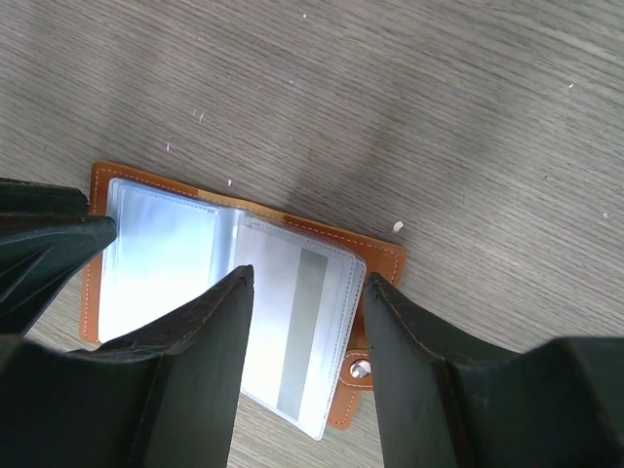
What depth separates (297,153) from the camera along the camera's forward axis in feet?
0.556

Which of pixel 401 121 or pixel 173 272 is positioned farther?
pixel 173 272

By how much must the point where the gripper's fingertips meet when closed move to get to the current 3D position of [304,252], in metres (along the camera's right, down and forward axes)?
(-0.001, -0.010, 0.022)

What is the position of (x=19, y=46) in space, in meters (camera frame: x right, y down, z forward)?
(-0.142, -0.090, 0.183)

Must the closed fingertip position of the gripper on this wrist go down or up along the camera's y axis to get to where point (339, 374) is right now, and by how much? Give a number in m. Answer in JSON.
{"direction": "down", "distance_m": 0.053}

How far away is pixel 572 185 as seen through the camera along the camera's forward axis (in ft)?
0.495

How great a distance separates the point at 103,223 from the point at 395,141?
5.40 inches

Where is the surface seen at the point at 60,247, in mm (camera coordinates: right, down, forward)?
(-104, 6, 156)

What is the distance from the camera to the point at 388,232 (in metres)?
0.171

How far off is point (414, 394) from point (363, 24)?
138 millimetres

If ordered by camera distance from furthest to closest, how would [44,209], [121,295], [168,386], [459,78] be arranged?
[121,295]
[44,209]
[459,78]
[168,386]

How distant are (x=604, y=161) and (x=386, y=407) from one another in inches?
5.03

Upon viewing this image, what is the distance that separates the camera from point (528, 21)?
140mm

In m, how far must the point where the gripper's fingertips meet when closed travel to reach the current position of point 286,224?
0.036

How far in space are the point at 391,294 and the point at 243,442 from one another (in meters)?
0.162

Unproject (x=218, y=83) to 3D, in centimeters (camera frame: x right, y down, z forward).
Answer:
(-4.2, -6.7, 16.8)

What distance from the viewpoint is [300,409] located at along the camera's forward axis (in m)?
0.194

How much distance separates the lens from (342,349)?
179mm

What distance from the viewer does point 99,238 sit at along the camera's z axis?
0.176 meters

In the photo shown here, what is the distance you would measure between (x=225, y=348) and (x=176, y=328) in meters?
0.021

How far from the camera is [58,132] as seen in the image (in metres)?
0.191

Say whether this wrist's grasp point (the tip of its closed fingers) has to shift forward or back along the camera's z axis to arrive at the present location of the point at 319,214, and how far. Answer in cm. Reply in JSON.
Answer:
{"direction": "forward", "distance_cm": 2.6}

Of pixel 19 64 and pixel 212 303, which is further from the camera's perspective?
pixel 19 64

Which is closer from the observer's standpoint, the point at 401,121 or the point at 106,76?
the point at 401,121

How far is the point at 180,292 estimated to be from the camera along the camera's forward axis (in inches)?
7.56

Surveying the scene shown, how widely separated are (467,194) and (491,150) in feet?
0.065

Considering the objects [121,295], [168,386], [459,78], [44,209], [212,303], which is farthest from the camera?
[121,295]
